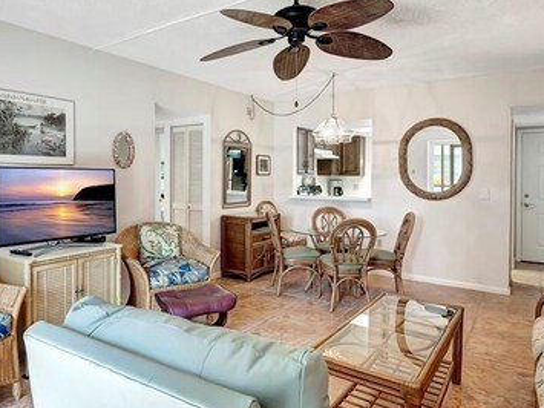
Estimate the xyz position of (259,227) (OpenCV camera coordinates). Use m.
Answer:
(-0.20, 0.29, 5.35)

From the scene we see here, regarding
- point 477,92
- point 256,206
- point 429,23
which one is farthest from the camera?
point 256,206

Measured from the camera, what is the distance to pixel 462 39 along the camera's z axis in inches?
141

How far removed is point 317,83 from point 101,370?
465cm

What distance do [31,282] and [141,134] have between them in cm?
200

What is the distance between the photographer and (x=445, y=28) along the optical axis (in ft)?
10.8

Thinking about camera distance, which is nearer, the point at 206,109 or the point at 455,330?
the point at 455,330

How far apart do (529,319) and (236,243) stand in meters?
3.06

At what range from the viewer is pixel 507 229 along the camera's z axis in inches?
192

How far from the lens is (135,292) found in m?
3.49

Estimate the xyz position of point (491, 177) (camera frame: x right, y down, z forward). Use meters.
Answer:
(2.45, -0.33, 4.93)

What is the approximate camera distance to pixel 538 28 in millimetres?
3354

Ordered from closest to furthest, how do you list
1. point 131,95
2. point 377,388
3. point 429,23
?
point 377,388 → point 429,23 → point 131,95

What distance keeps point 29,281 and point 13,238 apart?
43 centimetres

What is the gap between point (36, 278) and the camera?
2.59 m

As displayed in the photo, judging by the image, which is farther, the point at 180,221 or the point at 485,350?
the point at 180,221

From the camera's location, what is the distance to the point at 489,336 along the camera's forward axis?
366cm

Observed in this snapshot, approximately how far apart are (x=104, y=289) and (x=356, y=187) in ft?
15.0

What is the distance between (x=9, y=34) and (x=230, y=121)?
114 inches

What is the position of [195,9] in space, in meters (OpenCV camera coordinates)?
(-0.56, -1.38, 2.76)

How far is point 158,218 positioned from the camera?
18.2ft

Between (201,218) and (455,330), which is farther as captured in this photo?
(201,218)

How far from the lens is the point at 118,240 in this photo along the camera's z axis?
141 inches
